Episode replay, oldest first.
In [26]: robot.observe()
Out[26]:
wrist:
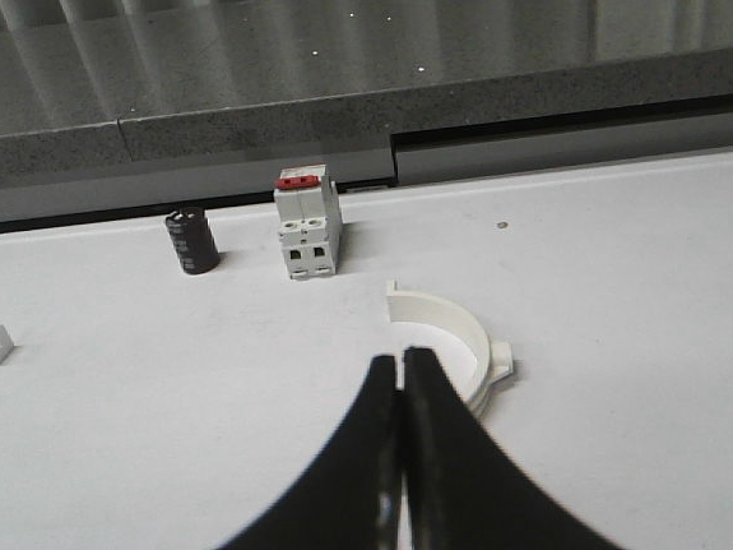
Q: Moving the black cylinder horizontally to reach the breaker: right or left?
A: right
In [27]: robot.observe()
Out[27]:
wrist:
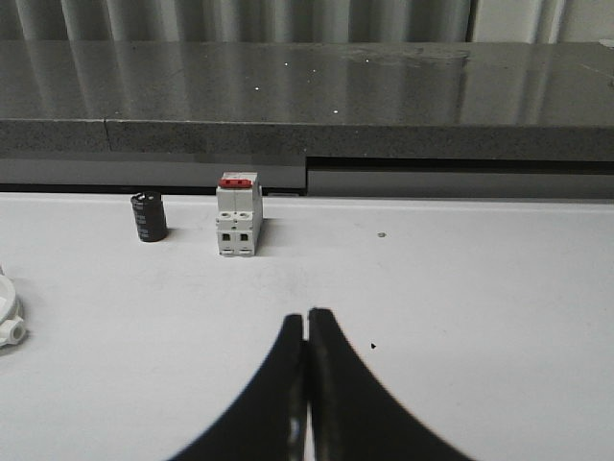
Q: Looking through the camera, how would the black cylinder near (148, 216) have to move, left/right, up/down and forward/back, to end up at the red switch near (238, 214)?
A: right: 3.7 inches / up: 0.1 inches / back: 0.9 inches
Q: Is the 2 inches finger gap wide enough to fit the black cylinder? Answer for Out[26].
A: yes
